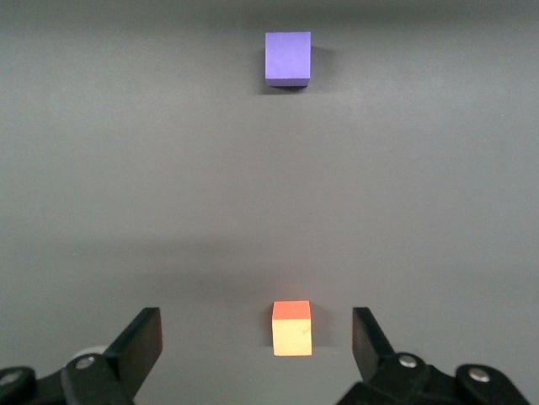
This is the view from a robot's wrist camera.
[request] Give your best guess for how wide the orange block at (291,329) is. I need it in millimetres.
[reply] 60 mm
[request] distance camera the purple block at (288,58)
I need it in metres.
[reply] 0.450 m
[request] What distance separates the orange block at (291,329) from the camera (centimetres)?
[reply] 49.6 cm
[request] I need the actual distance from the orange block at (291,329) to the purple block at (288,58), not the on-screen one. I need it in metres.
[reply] 0.395 m
